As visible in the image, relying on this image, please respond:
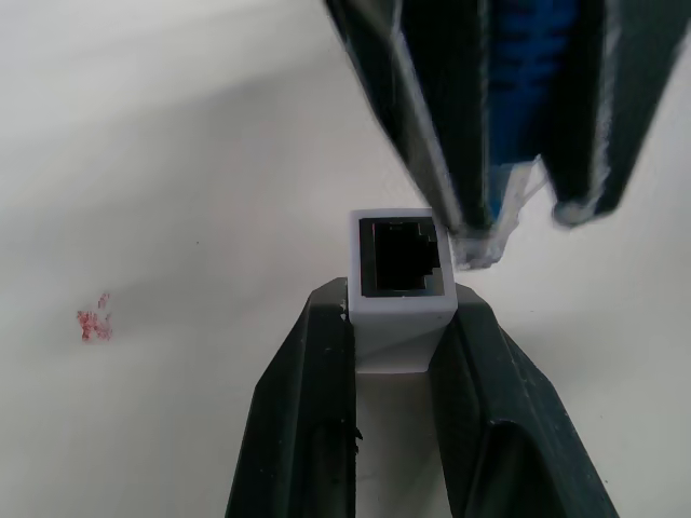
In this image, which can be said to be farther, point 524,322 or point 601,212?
point 524,322

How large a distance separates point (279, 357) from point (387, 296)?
0.068 feet

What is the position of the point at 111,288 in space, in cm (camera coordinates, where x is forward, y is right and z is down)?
(11.3, -6.2, 0.8)

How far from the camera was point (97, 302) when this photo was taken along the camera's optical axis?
111mm

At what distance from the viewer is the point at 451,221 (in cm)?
6.1

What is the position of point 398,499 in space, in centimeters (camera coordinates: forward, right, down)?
(8.1, 1.0, 4.6)

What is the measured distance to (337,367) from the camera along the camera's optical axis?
0.06 m

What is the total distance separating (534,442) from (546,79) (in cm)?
4.8

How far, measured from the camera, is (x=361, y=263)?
0.08 meters

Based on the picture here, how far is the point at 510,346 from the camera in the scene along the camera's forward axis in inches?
2.74

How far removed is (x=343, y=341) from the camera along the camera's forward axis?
68 mm

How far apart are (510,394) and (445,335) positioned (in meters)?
0.02

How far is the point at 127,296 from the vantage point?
0.365 feet

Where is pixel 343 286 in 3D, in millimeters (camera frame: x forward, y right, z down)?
(86, 0, 5)

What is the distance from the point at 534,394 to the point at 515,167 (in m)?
0.03

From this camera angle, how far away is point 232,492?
0.184ft

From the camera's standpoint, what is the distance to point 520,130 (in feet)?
0.19

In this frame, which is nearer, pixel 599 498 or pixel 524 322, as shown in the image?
pixel 599 498

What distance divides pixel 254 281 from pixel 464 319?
5.7cm
